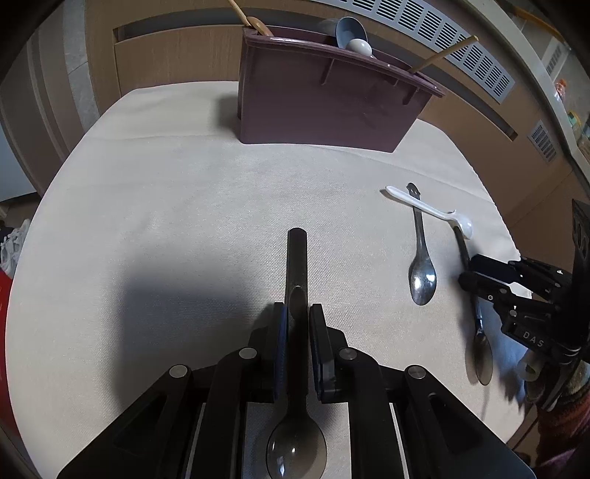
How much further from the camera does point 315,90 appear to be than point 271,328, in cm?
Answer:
5.5
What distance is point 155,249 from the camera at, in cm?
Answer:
12.3
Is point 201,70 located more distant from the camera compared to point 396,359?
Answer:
yes
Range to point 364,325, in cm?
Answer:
13.2
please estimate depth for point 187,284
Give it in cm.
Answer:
11.9
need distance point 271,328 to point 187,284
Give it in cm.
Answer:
6.0
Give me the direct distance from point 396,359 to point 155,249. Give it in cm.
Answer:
17.0
